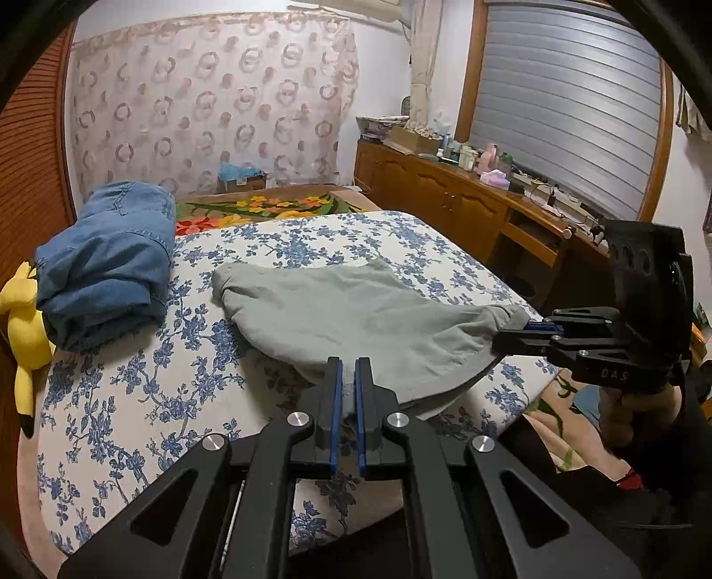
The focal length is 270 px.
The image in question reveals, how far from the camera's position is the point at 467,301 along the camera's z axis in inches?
14.55

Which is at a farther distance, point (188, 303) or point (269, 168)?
point (269, 168)

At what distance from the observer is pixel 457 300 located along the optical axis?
366mm

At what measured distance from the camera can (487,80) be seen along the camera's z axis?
135.4 centimetres

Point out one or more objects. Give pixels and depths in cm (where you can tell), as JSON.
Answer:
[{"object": "yellow plush toy", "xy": [22, 329]}, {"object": "floral blanket", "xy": [266, 206], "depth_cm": 125.7}, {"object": "cluttered wooden dresser", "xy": [467, 191], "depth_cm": 138.7}, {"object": "blue-flowered bed cover", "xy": [133, 401], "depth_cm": 18.7}]

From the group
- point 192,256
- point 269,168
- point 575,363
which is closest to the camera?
point 575,363

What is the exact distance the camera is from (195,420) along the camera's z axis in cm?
19.2

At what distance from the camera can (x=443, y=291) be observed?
1.252 feet

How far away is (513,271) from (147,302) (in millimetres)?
1807

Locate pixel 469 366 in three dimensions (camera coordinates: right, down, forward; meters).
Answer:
(0.076, 0.043, 0.161)

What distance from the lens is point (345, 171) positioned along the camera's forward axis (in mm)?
2293

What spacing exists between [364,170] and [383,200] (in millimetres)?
372

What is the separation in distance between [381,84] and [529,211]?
1.77 metres

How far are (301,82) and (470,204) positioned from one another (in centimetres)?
155.4

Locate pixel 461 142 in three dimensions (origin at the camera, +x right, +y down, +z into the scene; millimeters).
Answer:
(847, -1193, 1730)

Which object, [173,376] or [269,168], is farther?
[269,168]

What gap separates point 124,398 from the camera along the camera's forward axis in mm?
185

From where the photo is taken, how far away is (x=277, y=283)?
278 millimetres
